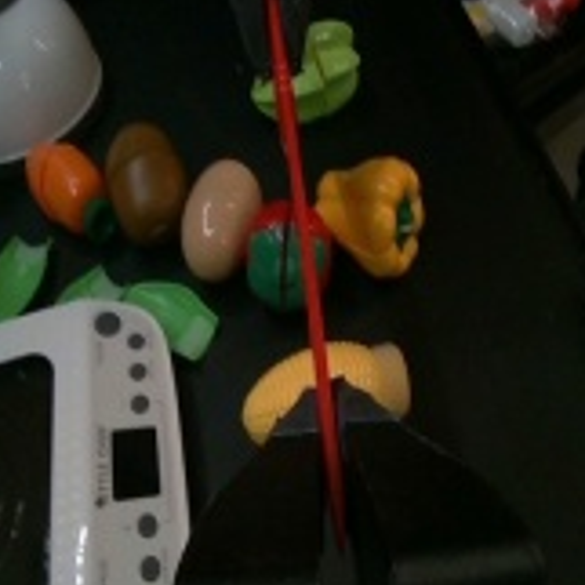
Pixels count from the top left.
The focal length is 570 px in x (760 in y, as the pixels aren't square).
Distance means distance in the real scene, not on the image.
distance from the spot at (121, 441) to the spot at (575, 27) is roughly 769 millimetres
Seen from the camera, of the spot at (114, 419) and the spot at (405, 252) the further one is the spot at (405, 252).
Between the spot at (575, 27) and the spot at (5, 583), the one that lies farther from the camera is the spot at (575, 27).
The distance between the lens and the spot at (12, 532) is 243 millimetres.
Checking the spot at (212, 372) against the spot at (121, 441), the one with less depth is the spot at (121, 441).
